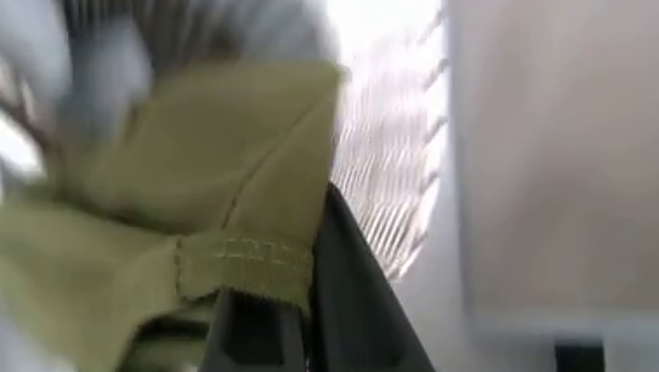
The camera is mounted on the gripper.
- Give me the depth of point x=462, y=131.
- That's 41.7 inches.
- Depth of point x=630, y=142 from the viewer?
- Estimated at 32.9 inches.
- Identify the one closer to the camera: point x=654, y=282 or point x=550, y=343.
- That would be point x=654, y=282.
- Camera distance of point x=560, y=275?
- I'd say 35.1 inches.
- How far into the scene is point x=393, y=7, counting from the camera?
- I'd say 18.1 inches.
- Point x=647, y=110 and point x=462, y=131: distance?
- Around 11.9 inches.
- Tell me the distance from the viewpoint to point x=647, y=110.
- 32.4 inches, roughly.
